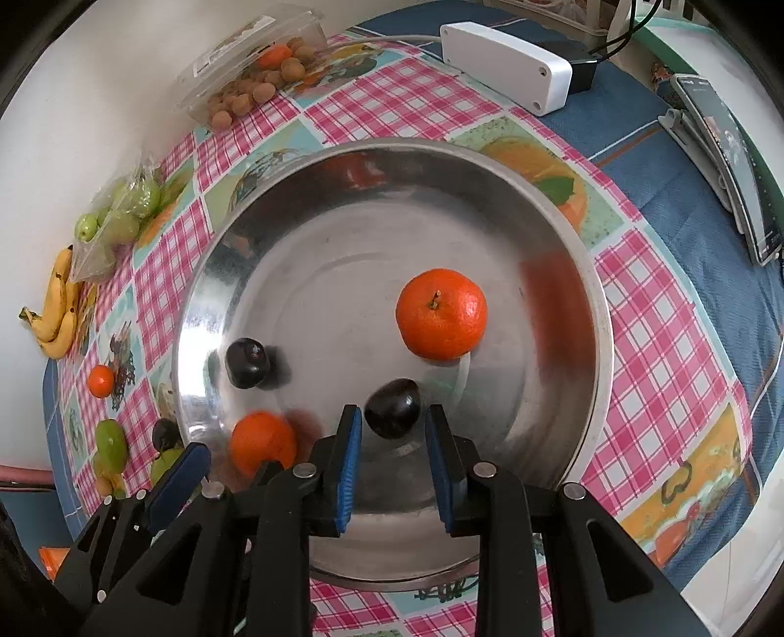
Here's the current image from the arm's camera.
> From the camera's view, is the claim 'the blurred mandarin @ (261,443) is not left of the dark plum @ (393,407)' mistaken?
Yes
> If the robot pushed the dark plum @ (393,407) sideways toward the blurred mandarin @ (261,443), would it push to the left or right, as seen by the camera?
Left
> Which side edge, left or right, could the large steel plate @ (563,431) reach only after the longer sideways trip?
Left
